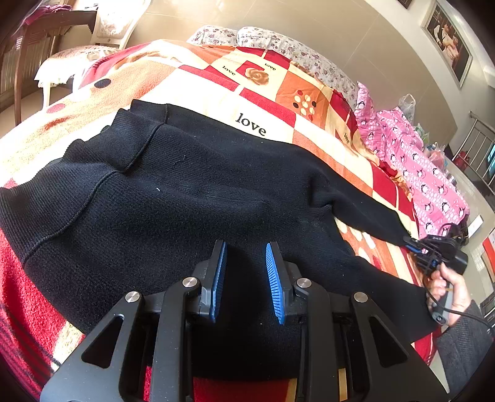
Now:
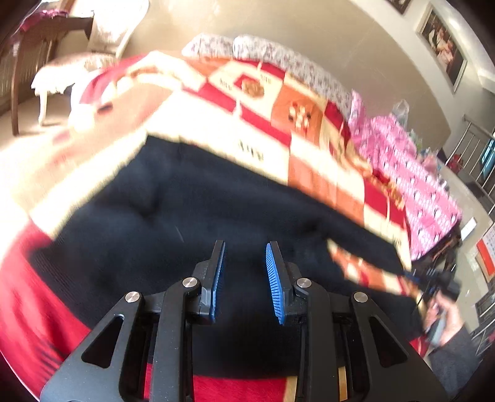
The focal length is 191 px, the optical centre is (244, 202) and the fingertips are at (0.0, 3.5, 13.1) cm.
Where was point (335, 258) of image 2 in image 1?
[346, 239]
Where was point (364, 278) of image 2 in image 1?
[376, 262]
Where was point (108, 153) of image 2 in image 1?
[102, 121]
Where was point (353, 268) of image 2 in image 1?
[364, 251]
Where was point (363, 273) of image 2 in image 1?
[374, 257]
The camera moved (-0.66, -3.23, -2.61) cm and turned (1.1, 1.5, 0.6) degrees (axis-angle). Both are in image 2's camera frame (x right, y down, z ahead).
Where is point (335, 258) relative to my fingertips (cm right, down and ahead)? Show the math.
Match in image 1: (346, 239)
Lens distortion: too large to triangulate
Depth ≈ 25.2 cm
Right of the camera ≈ 13.5 cm
Down from the camera ≈ 8.5 cm
From the fingertips = (right, down, depth) - fingertips = (13.5, 8.5, 25.2) - (0.0, 3.5, 13.1) = (13.5, 5.0, 12.1) cm
If I closed now, would that point be between the fingertips? no
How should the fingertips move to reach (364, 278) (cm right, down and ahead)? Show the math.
Match in image 1: (376, 262)
Lens distortion: too large to triangulate
Depth ≈ 25.5 cm
Right of the camera ≈ 20.0 cm
Down from the camera ≈ 12.8 cm
From the fingertips = (right, down, depth) - fingertips = (20.0, 12.8, 25.5) - (0.0, 3.5, 13.1) = (20.0, 9.3, 12.4) cm
If I closed now, would that point be between the fingertips? no
